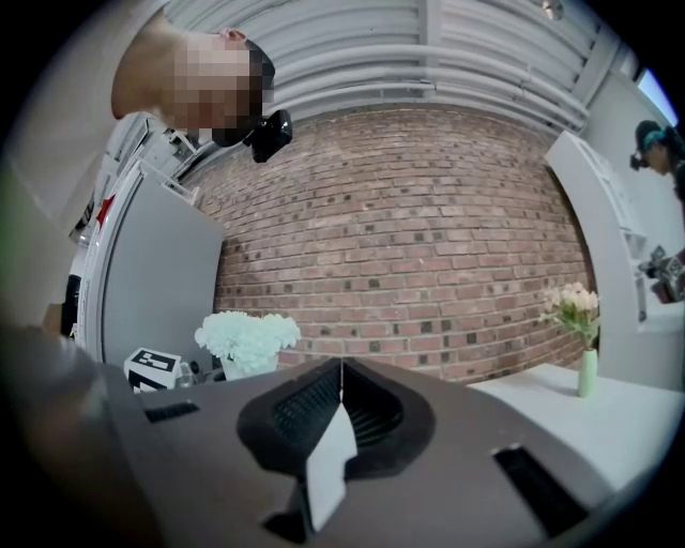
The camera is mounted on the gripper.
Q1. Depth estimate for the surface at x=323, y=404, please.
A1. 0.080 m

Q2. What distance separates the surface at x=295, y=165 from the camera?
A2. 0.857 m

Q3. Can you tell me whether the surface at x=271, y=201 or the surface at x=311, y=285 is closer to the camera?
A3. The surface at x=311, y=285

Q4. Let me know the depth of the surface at x=410, y=243.
A4. 0.615 m

Q5. how far away is the surface at x=453, y=256 from the camera in this shot
A5. 0.567 m

Q6. Measure the straight-line distance from the surface at x=410, y=243 to the surface at x=311, y=285.
A6. 0.434 m

Q7. what is distance of the surface at x=374, y=240 to the camera
A7. 0.648 m

